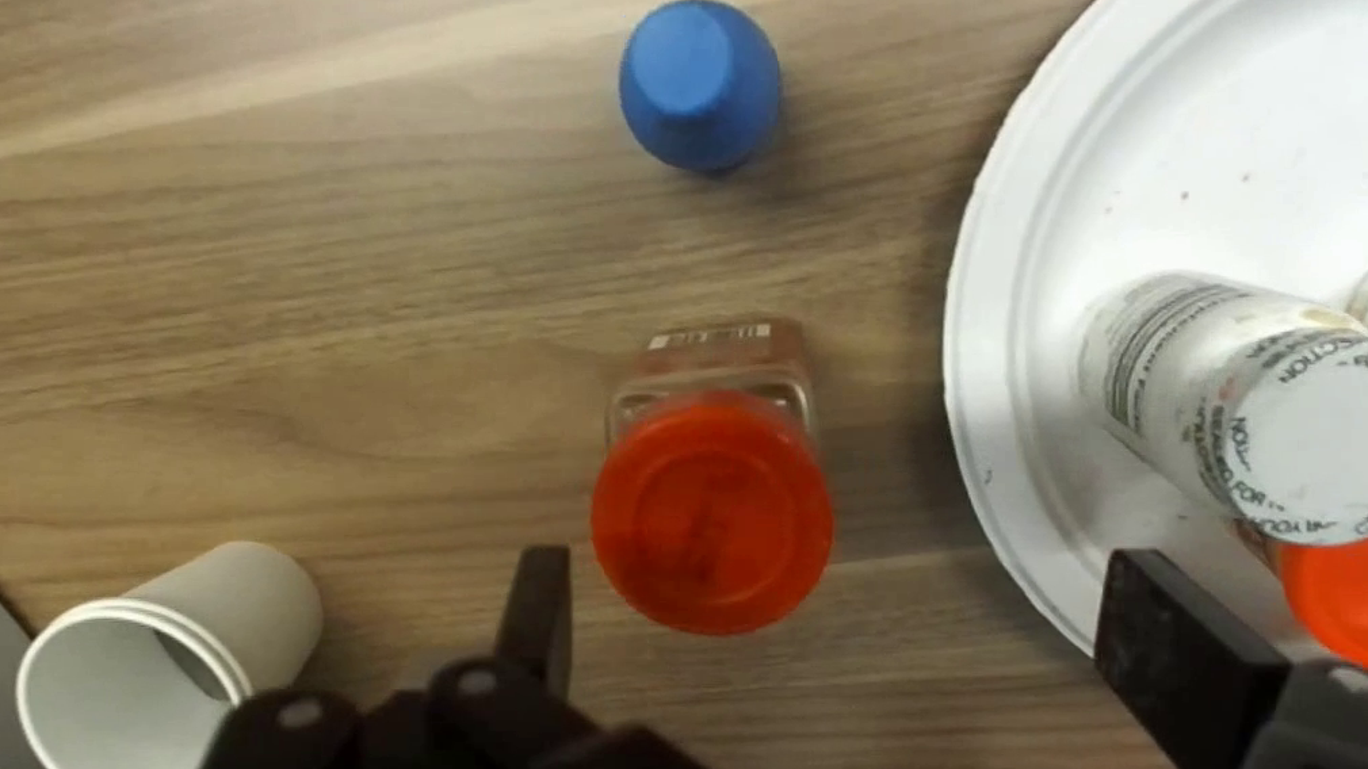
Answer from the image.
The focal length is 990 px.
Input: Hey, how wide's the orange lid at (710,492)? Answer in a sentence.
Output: A grasp on the orange lid at (710,492) requires a jaw opening of about 4.2 cm.
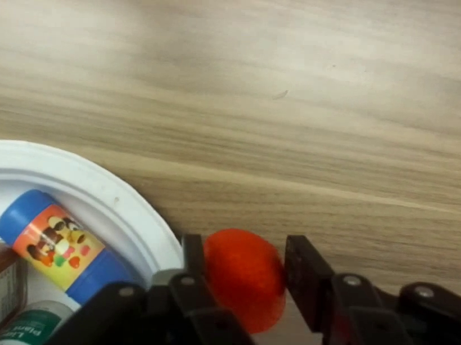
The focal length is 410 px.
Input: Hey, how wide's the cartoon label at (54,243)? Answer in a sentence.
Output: A grasp on the cartoon label at (54,243) requires a jaw opening of about 3.6 cm.
